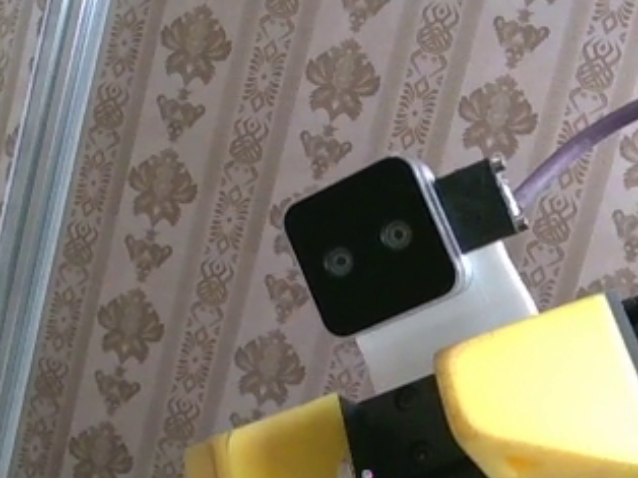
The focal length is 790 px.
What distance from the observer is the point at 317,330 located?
723 mm

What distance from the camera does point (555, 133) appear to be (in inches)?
26.76

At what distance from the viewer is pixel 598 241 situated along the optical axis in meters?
0.674

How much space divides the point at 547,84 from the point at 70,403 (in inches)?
21.14

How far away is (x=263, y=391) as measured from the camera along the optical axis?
2.408 ft

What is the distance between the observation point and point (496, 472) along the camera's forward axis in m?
0.116

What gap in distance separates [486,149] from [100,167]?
0.360 meters

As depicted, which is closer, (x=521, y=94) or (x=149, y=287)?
(x=521, y=94)

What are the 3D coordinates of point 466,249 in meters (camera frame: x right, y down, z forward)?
(0.040, 0.003, 0.212)

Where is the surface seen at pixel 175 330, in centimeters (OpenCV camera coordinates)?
(-13.5, 8.7, 75.0)

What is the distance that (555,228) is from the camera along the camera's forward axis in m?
0.681

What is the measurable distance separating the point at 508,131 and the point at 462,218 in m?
0.498

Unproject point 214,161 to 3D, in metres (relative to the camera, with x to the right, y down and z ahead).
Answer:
(-0.096, -0.071, 0.739)

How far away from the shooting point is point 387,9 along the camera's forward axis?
705 millimetres

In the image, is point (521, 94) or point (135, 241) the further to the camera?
point (135, 241)

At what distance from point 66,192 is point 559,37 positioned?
47.1 cm

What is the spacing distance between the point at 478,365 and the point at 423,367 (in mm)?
92

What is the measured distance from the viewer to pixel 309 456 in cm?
16.0

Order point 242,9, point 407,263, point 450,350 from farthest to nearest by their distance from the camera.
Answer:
point 242,9
point 407,263
point 450,350

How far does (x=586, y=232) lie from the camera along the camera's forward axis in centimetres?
67.6

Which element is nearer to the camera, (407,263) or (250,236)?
(407,263)

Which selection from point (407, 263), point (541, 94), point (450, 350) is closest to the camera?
point (450, 350)
